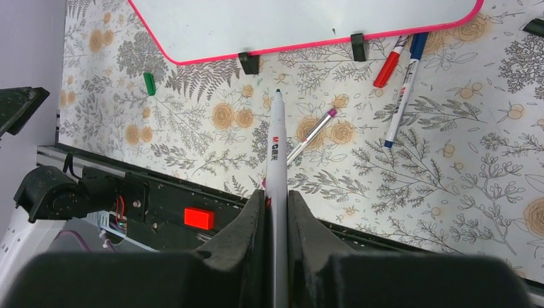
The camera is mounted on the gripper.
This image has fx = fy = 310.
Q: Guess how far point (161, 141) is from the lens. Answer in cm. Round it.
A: 54 centimetres.
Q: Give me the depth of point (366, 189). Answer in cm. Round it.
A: 37 centimetres.
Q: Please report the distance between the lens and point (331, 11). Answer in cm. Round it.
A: 33 centimetres.
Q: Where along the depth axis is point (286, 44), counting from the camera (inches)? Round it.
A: 15 inches.
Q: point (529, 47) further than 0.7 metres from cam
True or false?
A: False.
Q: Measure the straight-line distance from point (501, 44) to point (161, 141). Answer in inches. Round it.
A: 19 inches.
